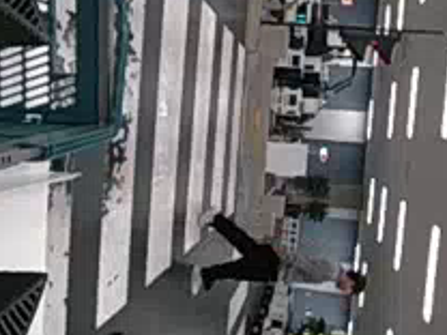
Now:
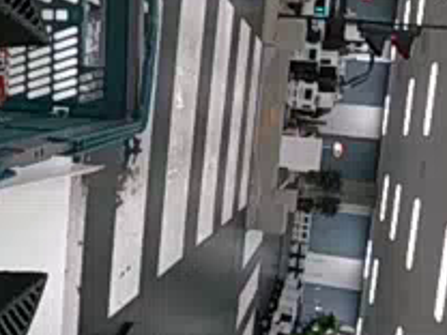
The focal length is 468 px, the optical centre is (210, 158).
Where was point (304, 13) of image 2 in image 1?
[286, 20]
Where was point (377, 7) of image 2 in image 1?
[358, 13]
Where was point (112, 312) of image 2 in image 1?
[101, 322]
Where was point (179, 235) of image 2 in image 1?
[166, 243]
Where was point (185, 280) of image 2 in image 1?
[174, 288]
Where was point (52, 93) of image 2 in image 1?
[24, 101]
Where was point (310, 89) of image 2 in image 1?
[294, 95]
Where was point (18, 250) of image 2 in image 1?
out of view
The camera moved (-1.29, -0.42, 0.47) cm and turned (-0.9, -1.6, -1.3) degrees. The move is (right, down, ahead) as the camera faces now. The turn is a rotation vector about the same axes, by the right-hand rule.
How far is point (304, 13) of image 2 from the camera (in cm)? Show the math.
In image 1: (286, 20)
Lens distortion: small
With the camera's turn undone = (286, 20) rotated by (0.9, 1.6, 1.3) degrees = (303, 13)
Disparity in x = 303 − 304 = -1 px, too small to triangulate
Depth ≈ 644.9 cm
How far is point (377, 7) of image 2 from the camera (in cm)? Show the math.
In image 1: (358, 13)
Lens distortion: small
With the camera's turn undone = (358, 13) rotated by (0.9, 1.6, 1.3) degrees = (377, 7)
Disparity in x = 377 − 377 = 0 px, too small to triangulate
Depth ≈ 1336.6 cm
